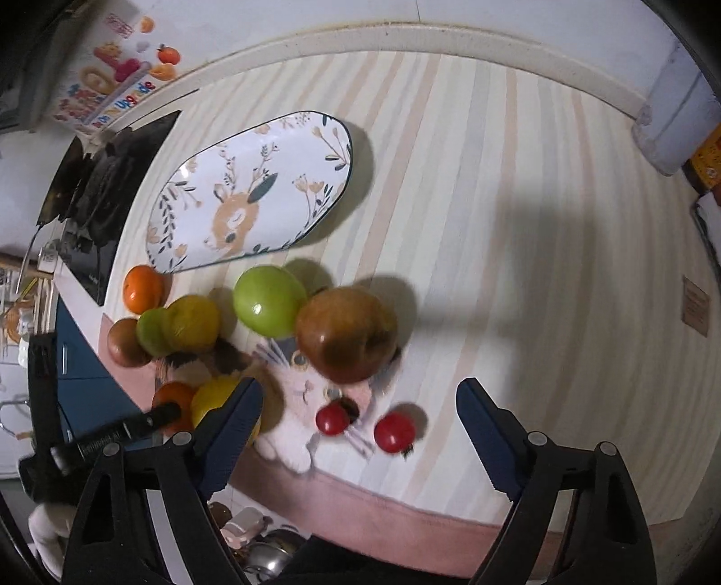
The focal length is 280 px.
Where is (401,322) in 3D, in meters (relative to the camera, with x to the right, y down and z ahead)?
(0.032, 0.013, 0.208)

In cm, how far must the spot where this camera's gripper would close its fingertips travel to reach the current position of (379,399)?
8.5

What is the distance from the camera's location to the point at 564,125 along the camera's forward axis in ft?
0.600

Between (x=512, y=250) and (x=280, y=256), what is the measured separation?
0.198 metres

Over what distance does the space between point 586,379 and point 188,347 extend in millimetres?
339

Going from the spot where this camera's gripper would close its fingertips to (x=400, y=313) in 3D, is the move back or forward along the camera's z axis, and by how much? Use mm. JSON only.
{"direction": "forward", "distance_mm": 80}

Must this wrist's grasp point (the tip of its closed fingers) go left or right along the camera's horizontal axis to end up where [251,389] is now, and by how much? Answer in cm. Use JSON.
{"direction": "left", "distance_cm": 4.2}

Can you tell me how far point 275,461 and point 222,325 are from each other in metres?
0.141

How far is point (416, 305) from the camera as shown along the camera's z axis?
207 millimetres

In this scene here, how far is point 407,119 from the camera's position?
228 mm

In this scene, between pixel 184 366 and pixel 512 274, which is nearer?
pixel 512 274

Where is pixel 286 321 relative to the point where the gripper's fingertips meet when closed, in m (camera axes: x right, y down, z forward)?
(-0.052, -0.025, 0.062)

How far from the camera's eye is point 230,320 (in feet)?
0.823

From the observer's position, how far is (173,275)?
28.5 cm

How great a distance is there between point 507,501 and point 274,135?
0.414m

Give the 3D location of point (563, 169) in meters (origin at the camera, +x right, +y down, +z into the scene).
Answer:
(0.190, -0.127, 0.182)

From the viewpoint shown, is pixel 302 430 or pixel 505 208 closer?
pixel 505 208

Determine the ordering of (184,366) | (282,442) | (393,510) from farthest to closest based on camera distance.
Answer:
(184,366) > (282,442) > (393,510)

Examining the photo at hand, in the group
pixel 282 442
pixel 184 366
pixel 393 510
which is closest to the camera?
pixel 393 510

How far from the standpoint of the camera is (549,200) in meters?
0.185

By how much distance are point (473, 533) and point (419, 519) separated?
53 mm

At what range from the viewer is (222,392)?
19.2 cm

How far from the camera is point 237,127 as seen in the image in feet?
0.959

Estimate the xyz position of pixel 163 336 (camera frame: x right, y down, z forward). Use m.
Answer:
(-0.194, 0.030, 0.227)

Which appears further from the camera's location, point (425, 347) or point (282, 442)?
point (282, 442)

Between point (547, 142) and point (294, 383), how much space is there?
327 millimetres

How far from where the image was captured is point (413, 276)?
8.26 inches
